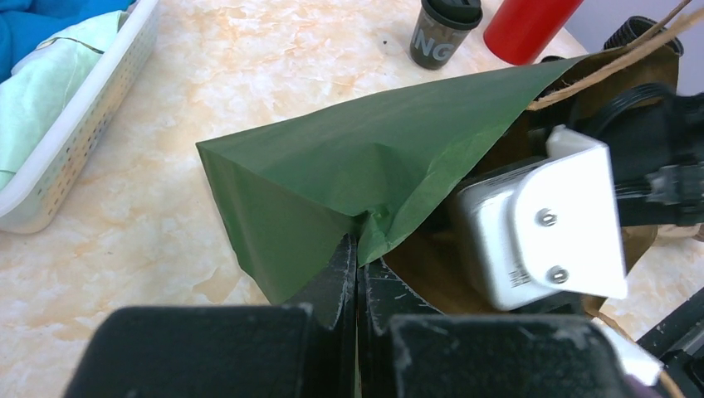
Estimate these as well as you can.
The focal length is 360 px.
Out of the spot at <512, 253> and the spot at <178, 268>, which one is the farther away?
spot at <178, 268>

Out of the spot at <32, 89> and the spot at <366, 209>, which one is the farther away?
spot at <32, 89>

